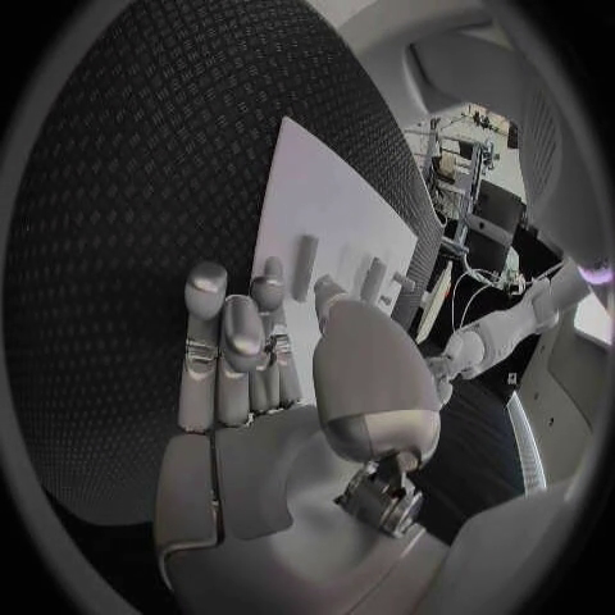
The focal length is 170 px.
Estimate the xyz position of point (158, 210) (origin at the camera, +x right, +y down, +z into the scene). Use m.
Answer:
(-0.093, -0.050, 0.080)

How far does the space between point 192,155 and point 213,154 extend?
14 millimetres

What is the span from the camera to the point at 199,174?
3.45 inches

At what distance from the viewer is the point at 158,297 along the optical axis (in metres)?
0.099

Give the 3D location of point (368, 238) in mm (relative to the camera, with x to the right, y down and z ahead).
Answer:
(87, -73, 213)

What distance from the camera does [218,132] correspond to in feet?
0.271

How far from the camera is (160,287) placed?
0.098 m

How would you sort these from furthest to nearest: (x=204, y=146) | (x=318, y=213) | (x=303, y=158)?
(x=318, y=213)
(x=303, y=158)
(x=204, y=146)

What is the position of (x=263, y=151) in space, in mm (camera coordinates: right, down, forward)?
(-29, -92, 105)

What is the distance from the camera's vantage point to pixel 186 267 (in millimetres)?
106

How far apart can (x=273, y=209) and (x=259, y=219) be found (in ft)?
0.042

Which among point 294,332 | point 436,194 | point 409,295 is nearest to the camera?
point 294,332

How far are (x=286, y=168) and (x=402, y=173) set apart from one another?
21.6 centimetres

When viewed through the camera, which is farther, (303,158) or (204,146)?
(303,158)

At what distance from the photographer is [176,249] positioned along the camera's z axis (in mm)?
97

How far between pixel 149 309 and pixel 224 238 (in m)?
0.072

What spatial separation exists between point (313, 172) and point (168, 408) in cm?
22.8

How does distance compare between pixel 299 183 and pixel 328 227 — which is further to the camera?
pixel 328 227

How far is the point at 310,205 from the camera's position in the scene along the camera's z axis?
14.2 centimetres

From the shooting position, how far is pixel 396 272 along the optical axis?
0.302 meters

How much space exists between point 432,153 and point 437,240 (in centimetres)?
81.2

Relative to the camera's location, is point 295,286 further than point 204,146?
Yes

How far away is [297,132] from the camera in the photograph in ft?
0.353
